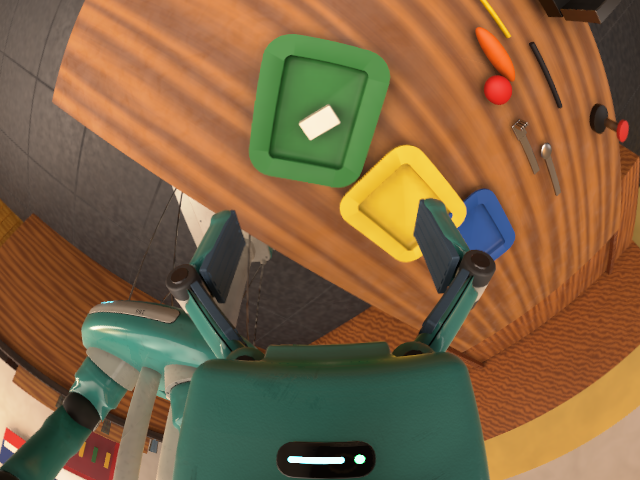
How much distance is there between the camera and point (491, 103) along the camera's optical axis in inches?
12.18

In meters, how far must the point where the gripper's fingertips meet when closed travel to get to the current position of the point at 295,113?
0.260

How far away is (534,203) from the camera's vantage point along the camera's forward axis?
0.425 m

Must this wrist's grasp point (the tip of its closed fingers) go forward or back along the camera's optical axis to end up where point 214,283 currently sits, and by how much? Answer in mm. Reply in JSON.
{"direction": "back", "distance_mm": 32}

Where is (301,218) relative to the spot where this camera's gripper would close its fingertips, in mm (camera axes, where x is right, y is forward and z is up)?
(-37, 312, 27)

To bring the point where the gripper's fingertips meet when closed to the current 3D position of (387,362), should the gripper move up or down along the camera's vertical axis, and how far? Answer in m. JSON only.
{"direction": "down", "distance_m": 0.039}

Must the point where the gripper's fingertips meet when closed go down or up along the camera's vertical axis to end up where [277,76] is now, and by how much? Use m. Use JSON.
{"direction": "up", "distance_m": 0.202}

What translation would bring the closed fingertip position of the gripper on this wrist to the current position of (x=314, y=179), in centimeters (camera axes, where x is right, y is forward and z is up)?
(-1.2, 24.5, 8.1)

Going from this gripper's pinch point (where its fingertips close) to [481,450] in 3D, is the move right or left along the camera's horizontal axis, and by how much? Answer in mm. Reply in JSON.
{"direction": "right", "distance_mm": 29}

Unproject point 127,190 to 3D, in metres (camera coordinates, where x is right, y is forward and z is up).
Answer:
(-1.092, 1.151, 0.281)

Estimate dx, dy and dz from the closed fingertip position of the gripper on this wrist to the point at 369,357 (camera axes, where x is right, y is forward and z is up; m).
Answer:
(0.008, -0.079, -0.039)

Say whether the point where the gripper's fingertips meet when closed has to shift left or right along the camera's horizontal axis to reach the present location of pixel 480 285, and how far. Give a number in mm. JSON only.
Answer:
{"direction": "right", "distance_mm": 59}

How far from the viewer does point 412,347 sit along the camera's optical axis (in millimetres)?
66

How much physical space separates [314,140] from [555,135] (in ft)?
1.575

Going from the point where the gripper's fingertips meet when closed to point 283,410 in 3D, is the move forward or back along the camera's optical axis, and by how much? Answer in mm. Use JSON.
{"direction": "back", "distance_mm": 91}

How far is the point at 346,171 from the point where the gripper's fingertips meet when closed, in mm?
257

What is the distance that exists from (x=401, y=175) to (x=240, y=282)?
2.460 ft

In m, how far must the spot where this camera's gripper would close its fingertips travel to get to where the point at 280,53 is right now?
0.266

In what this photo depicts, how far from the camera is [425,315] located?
0.652m

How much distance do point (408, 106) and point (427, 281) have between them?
39.6cm
